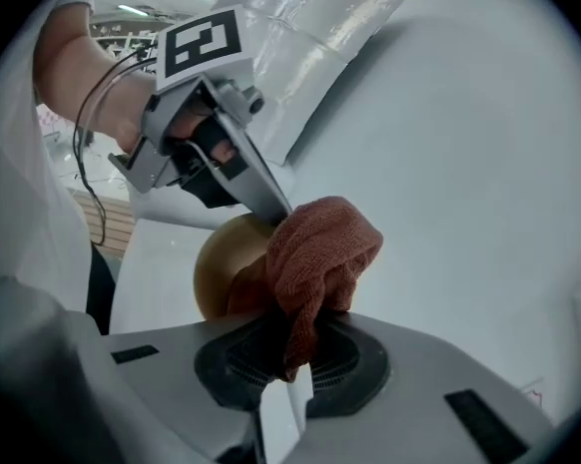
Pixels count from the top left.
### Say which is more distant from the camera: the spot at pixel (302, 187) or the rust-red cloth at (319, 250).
the spot at pixel (302, 187)

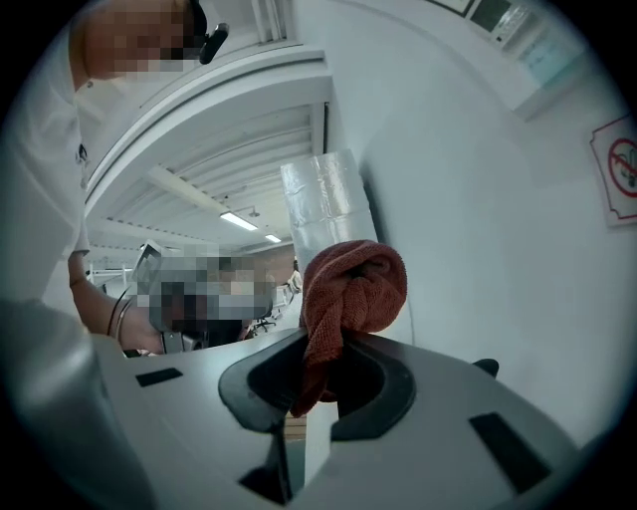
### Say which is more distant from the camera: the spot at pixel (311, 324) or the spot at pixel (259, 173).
the spot at pixel (259, 173)

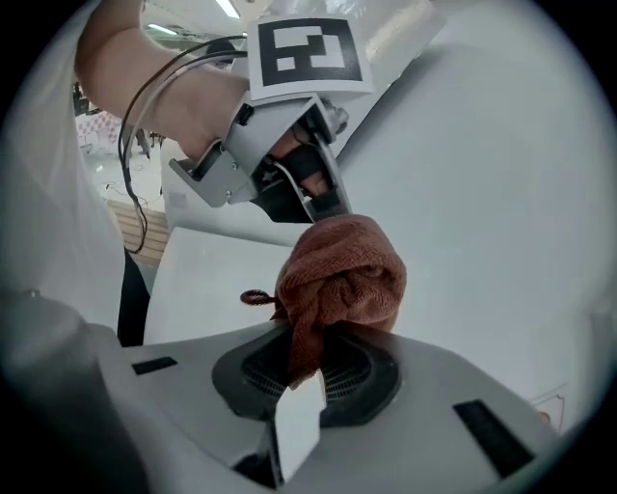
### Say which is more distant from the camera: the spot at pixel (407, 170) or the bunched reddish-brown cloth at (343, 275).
the spot at pixel (407, 170)

